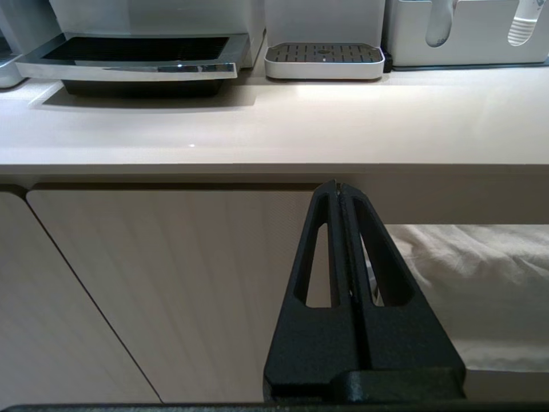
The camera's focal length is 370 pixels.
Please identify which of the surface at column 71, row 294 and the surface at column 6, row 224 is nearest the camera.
the surface at column 6, row 224

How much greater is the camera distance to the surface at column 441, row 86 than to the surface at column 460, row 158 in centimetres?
14.8 cm

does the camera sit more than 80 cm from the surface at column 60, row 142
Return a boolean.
false

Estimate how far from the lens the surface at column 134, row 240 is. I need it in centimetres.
51.9 cm

